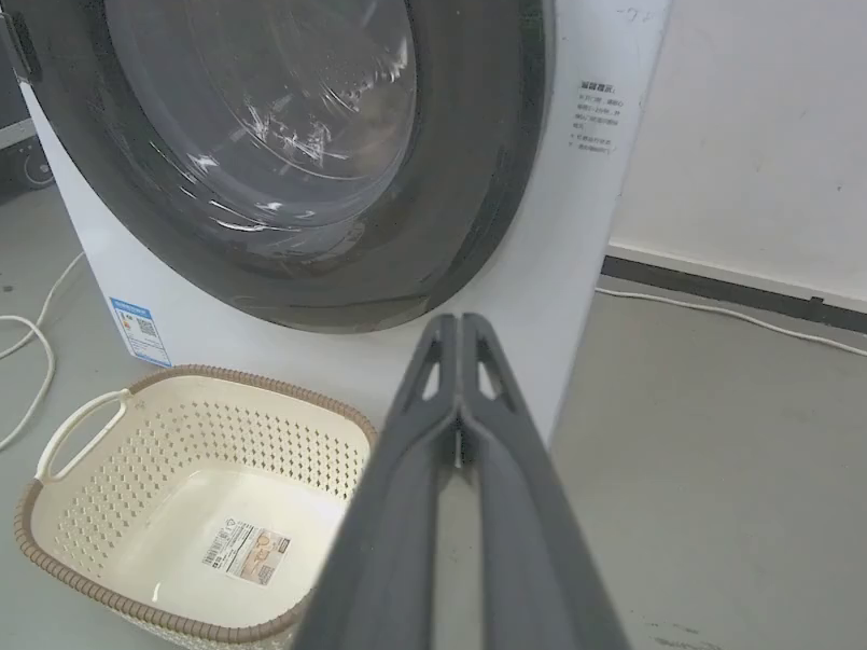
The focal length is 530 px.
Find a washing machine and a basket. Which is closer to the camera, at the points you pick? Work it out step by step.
Washing machine: at (335, 90), depth ~ 45.6 cm
Basket: at (182, 521), depth ~ 60.0 cm
Compare the depths: 45.6 < 60.0
Closer to the camera: washing machine
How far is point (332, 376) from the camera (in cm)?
62.0
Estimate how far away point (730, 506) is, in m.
0.65
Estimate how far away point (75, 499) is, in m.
0.51
